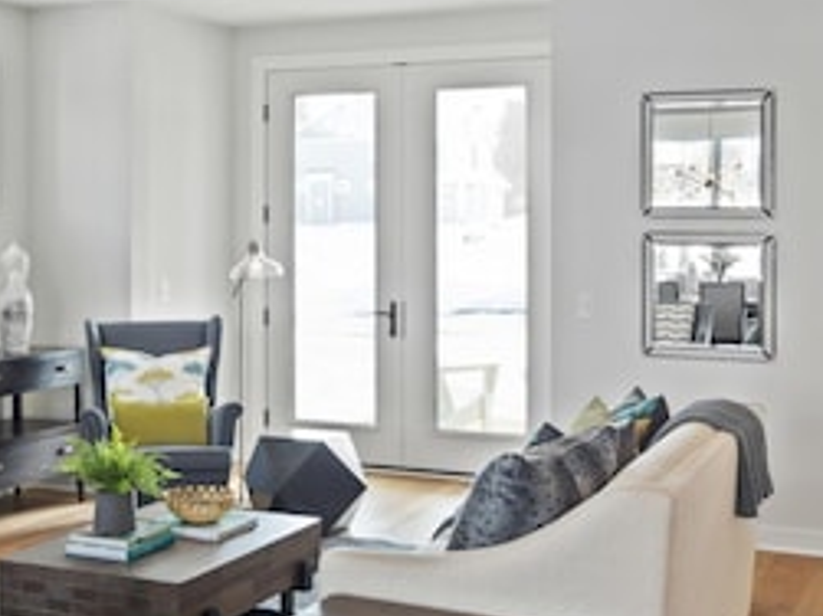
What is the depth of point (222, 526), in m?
4.738
